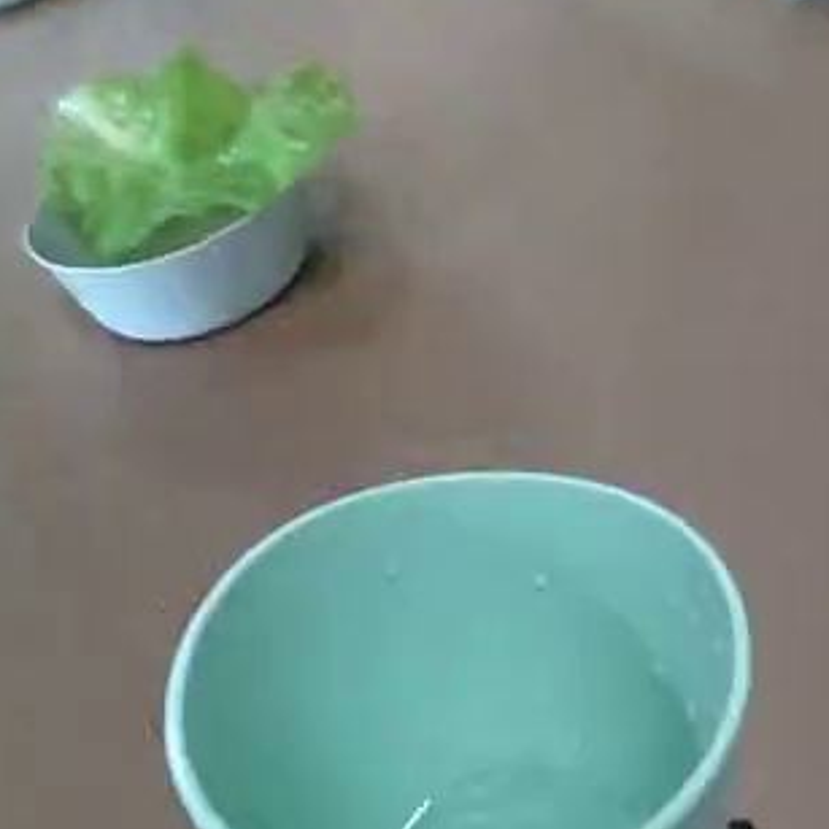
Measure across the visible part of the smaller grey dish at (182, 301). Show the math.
Real span: about 9.9 cm
Opposite edges: (56, 279), (306, 256)
Span in the image = sqrt((306 - 56)^2 + (279 - 256)^2) = 251 px
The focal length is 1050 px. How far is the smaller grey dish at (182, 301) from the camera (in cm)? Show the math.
Distance from the camera = focal length * real span / span in the image = 1050 * 9.9 / 251 = 41.4 cm
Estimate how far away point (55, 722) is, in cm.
31.2
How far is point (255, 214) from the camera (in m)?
0.406
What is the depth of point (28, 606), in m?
0.347
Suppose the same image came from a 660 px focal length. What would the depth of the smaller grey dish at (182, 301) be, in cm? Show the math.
Distance from the camera = focal length * real span / span in the image = 660 * 9.9 / 251 = 26.0 cm
